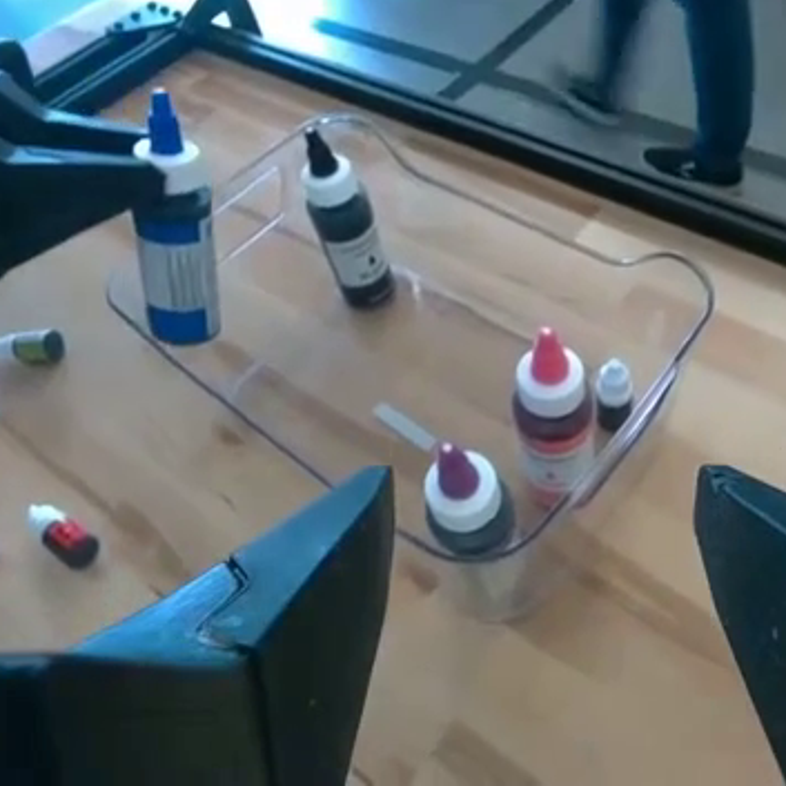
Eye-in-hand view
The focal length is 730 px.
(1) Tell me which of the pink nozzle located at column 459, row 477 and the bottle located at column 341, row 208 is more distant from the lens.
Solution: the bottle
